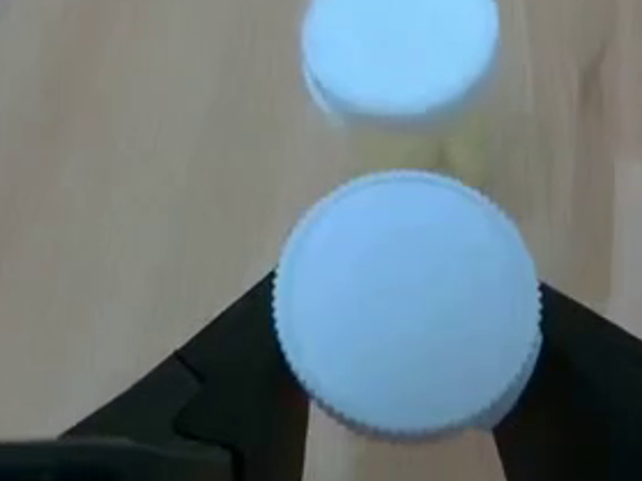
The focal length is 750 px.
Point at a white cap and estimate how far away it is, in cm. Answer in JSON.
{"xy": [403, 275], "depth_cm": 7.4}
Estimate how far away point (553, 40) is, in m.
0.322
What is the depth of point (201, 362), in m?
0.073
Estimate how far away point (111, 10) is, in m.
0.184
